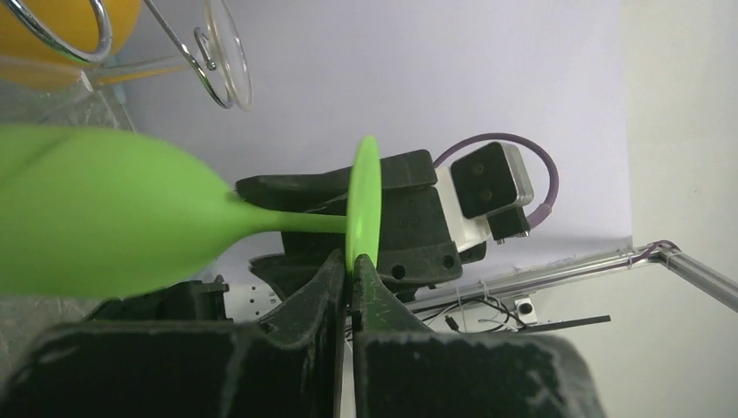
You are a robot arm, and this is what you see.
how far apart the spot at pixel (63,175) and the spot at pixel (301,216)
[cm]
=> 9
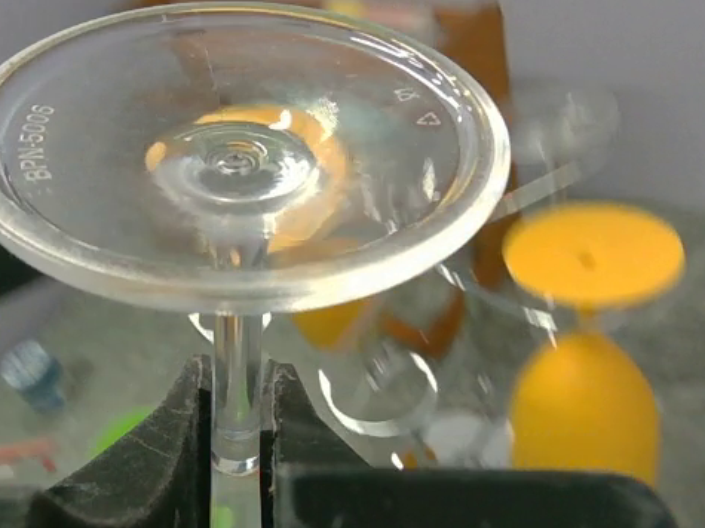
how far apart the spot at pixel (581,364) and the spot at pixel (82,380)
[cm]
=> 67
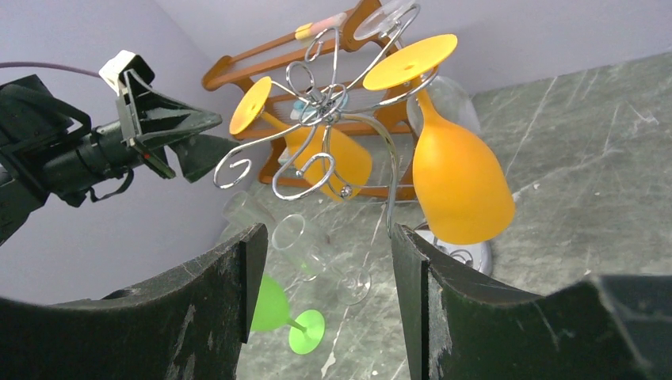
how far apart the spot at pixel (496,222) and the spot at pixel (449,220)
[cm]
=> 4
